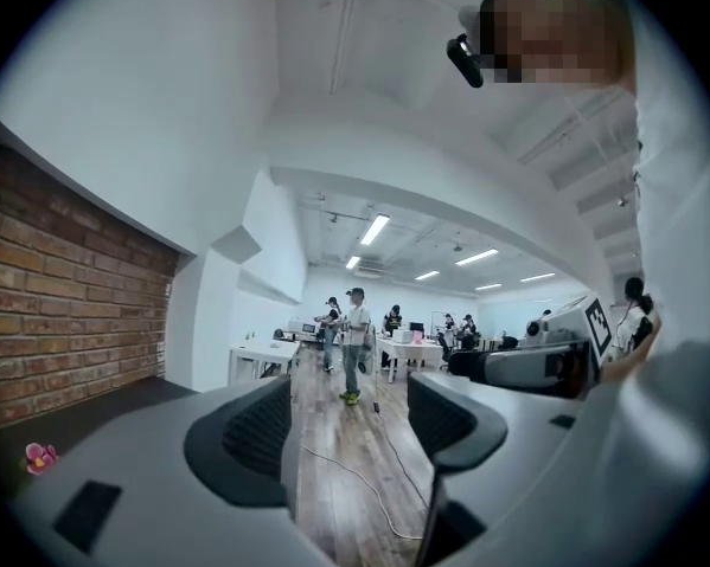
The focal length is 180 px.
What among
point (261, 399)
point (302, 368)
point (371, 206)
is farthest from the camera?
point (302, 368)

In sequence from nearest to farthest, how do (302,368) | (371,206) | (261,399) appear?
(261,399), (371,206), (302,368)

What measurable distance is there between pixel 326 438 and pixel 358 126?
2.818m

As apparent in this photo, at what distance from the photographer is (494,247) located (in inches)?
130.56

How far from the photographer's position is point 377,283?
4.720 metres

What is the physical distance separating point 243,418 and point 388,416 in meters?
2.522

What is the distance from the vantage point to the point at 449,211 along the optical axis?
135.4 cm

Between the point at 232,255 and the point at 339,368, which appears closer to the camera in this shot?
the point at 232,255

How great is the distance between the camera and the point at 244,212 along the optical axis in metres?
0.827

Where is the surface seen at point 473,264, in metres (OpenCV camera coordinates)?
(2.840, -0.466, 3.897)

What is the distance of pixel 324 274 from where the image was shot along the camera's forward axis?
4581 millimetres

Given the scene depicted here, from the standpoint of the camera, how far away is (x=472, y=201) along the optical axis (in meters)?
1.343

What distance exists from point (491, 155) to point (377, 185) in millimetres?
1683

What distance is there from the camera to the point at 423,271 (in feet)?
14.958

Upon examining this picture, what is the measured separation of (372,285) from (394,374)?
2245 millimetres

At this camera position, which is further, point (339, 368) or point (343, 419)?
point (339, 368)

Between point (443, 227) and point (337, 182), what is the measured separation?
267.7 cm

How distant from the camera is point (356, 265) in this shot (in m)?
4.578

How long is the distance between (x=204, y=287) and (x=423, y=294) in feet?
15.243

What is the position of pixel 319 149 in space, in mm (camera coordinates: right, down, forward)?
(-243, -959, 1101)

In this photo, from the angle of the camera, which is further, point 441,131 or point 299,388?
point 299,388

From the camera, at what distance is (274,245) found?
2037mm

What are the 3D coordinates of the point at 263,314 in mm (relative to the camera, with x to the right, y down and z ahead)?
(-1313, 443, 2383)
